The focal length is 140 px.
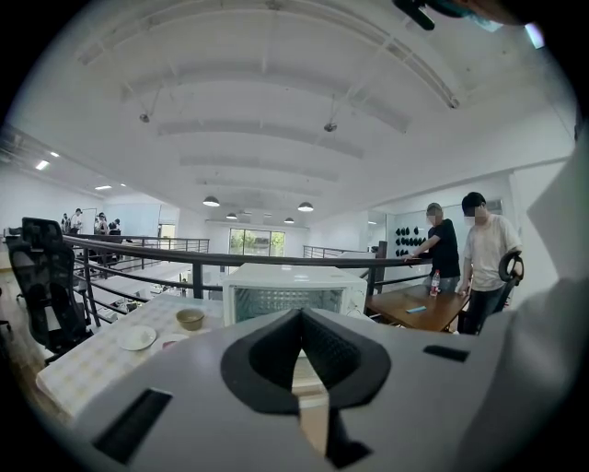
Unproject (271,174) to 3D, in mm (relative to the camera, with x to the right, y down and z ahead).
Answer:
(-864, -2286, 4681)

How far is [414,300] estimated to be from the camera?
82.5 cm

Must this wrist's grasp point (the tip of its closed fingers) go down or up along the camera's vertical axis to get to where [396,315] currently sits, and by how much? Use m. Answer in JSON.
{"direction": "down", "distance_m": 0.406}

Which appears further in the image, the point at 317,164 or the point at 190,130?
the point at 317,164

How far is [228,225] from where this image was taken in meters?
6.335

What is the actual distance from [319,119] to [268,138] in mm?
1367

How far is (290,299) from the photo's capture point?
60.8 cm

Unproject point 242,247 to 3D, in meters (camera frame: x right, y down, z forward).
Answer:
(-2.557, 0.431, 6.378)

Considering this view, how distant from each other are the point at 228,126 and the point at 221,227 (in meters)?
4.720

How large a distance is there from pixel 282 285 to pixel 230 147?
437.0 cm

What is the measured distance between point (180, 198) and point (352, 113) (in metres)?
6.243

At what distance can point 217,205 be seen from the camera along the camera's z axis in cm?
396.3

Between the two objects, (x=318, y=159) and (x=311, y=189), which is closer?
(x=318, y=159)

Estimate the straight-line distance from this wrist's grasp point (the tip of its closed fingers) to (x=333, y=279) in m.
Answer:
0.324

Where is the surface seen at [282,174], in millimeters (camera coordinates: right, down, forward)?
(-497, -2265, 4660)

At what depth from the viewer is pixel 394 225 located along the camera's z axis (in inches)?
170.02

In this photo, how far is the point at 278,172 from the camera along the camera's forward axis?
4536mm

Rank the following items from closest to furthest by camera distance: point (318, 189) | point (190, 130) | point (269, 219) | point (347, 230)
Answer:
1. point (190, 130)
2. point (347, 230)
3. point (318, 189)
4. point (269, 219)

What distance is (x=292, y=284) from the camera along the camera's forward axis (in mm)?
362

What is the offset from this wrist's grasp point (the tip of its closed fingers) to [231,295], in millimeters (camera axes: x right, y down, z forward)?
(-179, 98, 225)

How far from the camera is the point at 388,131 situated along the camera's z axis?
2.215m

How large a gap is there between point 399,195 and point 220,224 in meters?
6.978

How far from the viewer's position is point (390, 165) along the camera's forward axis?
9.275 ft

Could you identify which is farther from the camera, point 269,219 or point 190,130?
point 269,219

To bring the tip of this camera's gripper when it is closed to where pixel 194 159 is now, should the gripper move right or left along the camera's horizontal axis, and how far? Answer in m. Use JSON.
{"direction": "left", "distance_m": 3.282}

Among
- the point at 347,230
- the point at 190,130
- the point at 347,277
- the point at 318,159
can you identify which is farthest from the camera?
the point at 347,230

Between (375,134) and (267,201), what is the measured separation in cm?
493.8
